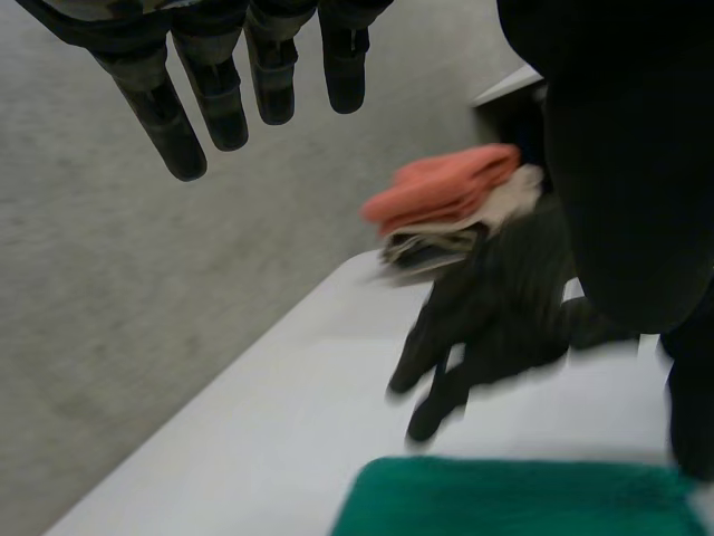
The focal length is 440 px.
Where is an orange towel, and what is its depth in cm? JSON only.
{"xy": [440, 189], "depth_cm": 61.1}
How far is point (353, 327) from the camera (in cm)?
66.8
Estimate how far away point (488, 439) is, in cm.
36.2
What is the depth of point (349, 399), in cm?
50.1
